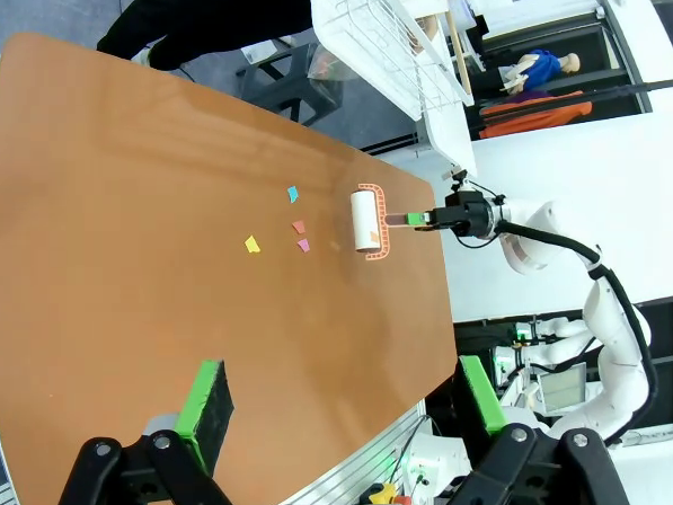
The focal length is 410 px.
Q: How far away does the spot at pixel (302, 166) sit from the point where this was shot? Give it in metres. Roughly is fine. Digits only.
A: 0.69
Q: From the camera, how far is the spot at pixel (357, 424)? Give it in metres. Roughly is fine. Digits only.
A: 0.70
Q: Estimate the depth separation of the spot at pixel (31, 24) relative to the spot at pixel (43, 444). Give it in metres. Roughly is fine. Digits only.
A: 0.63
